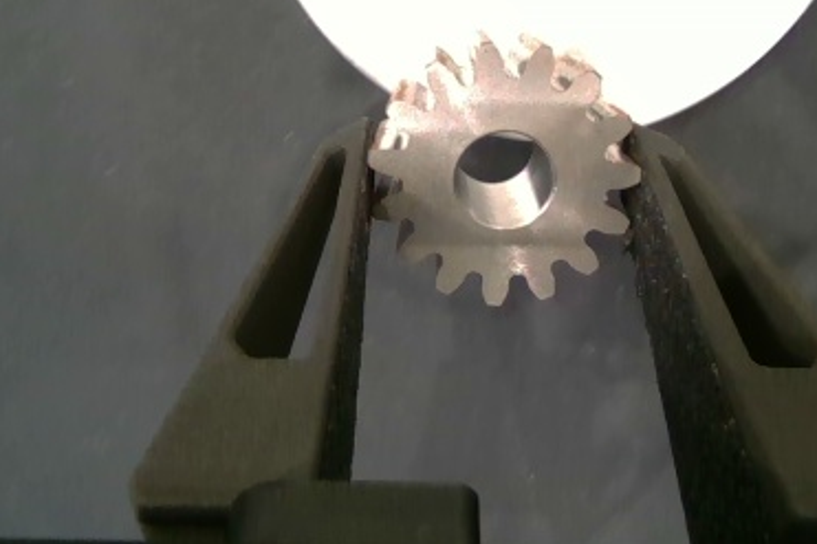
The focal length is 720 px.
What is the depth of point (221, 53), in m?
0.17
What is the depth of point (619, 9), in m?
0.17
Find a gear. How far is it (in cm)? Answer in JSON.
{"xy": [507, 216], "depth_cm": 11.6}
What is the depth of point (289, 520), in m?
0.06
